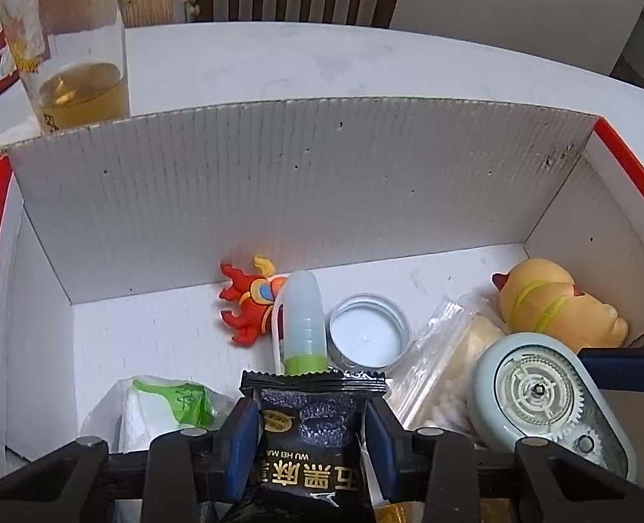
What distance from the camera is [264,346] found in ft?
0.745

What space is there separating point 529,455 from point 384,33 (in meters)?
0.452

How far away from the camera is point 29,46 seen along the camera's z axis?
0.193m

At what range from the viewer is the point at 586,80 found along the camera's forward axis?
1.582ft

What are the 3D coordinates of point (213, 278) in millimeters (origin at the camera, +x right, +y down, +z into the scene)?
(-55, 8, 239)

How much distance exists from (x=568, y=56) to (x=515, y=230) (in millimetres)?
1281

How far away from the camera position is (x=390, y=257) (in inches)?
10.56

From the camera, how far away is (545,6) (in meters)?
1.073

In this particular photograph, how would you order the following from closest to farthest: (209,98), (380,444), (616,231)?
(380,444), (616,231), (209,98)

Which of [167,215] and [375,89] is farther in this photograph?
[375,89]

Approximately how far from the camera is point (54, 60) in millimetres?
206

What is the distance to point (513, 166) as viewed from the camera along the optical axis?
23.1 centimetres

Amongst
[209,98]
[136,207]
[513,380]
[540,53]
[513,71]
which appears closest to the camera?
[513,380]

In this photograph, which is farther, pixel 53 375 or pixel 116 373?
pixel 116 373

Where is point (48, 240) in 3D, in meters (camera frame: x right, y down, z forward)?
(-0.118, -0.011, 0.183)

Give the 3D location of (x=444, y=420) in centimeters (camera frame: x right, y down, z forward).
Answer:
(4.8, 6.1, 17.5)

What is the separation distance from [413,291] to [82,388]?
179mm

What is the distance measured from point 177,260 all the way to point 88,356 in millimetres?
65

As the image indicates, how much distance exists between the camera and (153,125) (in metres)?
0.162

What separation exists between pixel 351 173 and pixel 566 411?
13.4 cm

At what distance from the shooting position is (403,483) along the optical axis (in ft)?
0.315

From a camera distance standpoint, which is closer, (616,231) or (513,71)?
(616,231)

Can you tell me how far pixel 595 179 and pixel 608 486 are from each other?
199 mm
